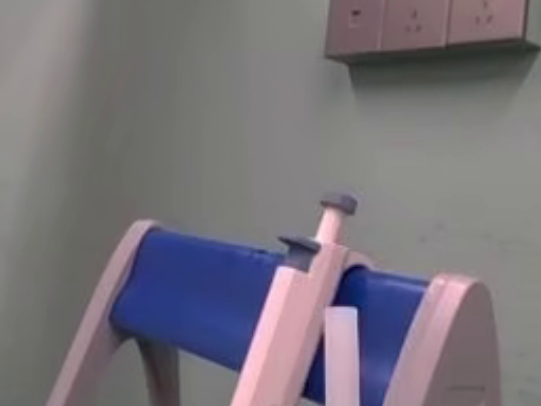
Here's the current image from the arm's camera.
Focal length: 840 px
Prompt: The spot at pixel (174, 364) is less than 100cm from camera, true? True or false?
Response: true

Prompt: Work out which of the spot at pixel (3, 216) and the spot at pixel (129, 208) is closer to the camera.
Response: the spot at pixel (129, 208)

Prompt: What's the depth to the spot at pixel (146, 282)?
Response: 55.2cm

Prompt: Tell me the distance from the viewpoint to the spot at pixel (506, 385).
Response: 77.8cm

